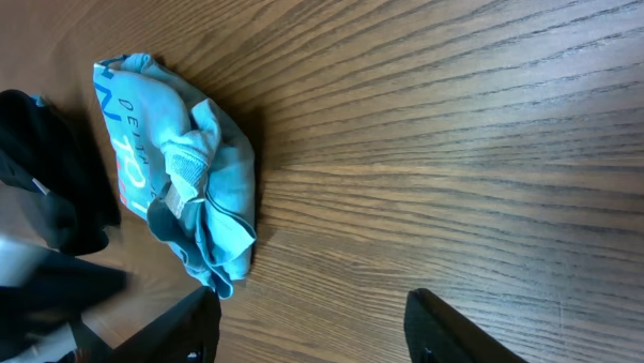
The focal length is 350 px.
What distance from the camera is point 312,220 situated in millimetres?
273

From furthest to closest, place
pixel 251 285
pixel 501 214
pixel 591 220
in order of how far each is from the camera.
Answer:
pixel 251 285
pixel 501 214
pixel 591 220

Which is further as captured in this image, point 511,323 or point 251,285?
point 251,285

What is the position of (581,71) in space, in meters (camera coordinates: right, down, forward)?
(0.110, -0.047, 0.149)

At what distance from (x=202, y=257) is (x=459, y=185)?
229 millimetres

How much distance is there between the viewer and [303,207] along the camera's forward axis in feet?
0.906

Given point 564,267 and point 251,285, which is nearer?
point 564,267

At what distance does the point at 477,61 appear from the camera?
0.173 m

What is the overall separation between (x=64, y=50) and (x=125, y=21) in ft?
0.746

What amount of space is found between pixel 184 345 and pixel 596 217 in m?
0.177

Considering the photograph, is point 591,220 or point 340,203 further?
point 340,203

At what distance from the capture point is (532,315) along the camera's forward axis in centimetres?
18.8

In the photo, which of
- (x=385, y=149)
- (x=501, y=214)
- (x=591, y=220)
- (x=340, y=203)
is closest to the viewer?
(x=591, y=220)

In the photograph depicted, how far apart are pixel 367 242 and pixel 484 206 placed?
8.4 cm

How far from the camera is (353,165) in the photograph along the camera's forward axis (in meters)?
0.236

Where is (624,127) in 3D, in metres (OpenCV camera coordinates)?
(0.125, -0.022, 0.146)

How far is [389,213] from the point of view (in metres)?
0.227

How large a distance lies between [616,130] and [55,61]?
28.45 inches

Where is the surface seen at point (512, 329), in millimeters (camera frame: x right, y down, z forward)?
(107, 83, 196)

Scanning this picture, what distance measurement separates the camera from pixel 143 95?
289 mm

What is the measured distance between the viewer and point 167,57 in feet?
1.127

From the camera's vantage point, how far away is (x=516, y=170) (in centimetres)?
17.5

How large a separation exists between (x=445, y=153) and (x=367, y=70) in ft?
0.224
